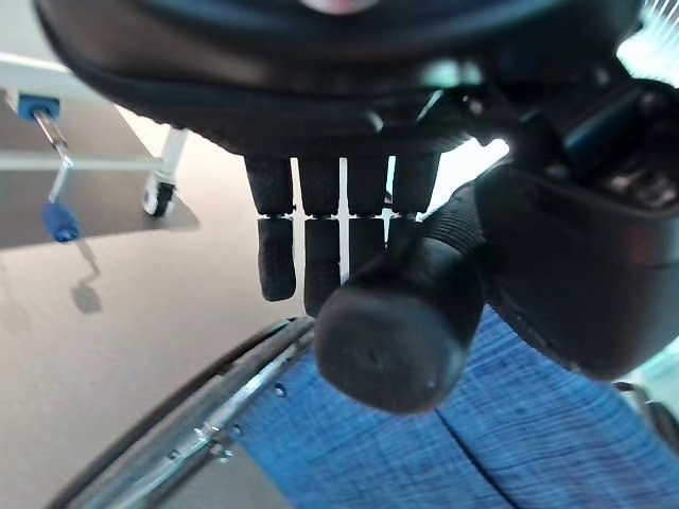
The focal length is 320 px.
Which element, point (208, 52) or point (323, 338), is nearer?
point (208, 52)

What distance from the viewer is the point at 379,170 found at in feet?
0.371

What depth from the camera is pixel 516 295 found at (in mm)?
75

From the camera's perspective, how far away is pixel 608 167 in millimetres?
55

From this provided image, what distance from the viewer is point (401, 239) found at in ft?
0.267

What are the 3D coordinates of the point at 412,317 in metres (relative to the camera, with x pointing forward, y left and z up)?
(0.070, -0.013, -0.011)

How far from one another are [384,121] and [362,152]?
0.079 ft

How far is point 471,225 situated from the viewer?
0.265ft

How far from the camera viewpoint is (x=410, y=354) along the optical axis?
73 millimetres

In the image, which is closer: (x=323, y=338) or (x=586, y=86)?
(x=586, y=86)

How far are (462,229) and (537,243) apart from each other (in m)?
0.019

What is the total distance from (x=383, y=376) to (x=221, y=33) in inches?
2.86

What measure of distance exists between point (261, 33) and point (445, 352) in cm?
6.7

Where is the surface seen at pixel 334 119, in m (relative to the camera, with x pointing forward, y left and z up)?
(0.063, 0.004, 0.029)

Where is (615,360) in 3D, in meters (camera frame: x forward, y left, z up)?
(0.063, -0.051, -0.018)

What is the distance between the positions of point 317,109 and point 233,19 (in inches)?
0.74

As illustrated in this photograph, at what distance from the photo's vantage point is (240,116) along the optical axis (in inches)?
2.45

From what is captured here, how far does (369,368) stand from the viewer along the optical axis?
0.256ft

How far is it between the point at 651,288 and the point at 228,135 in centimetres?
8.8

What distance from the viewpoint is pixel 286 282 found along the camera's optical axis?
0.133 metres

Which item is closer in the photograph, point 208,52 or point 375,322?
point 208,52
